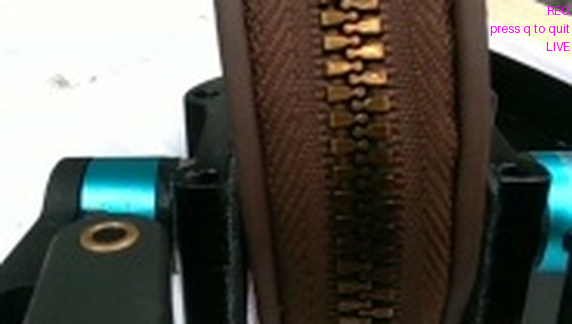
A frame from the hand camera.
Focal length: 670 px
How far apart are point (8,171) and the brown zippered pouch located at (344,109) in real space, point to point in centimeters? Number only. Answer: 26.5
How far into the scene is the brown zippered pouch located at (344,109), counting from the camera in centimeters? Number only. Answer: 7.7
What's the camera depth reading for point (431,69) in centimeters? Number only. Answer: 7.8
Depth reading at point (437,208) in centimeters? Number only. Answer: 8.1
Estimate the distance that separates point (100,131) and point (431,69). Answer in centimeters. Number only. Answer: 27.1
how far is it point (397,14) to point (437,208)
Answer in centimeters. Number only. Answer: 2.4
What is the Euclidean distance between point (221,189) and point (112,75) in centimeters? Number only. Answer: 29.9
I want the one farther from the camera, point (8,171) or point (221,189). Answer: point (8,171)
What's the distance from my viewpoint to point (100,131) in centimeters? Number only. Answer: 32.7
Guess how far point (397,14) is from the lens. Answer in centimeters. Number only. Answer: 7.7
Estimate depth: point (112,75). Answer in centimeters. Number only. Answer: 36.5
